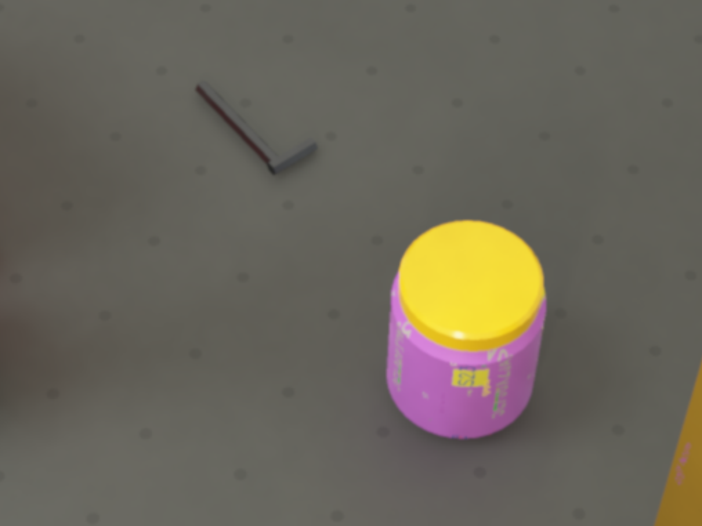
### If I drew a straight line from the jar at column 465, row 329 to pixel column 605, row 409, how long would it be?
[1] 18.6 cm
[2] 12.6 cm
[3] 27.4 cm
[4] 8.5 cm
2

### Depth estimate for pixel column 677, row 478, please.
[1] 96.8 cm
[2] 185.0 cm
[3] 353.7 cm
1

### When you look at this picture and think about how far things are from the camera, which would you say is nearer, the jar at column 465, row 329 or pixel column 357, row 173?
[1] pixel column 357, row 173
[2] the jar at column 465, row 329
2

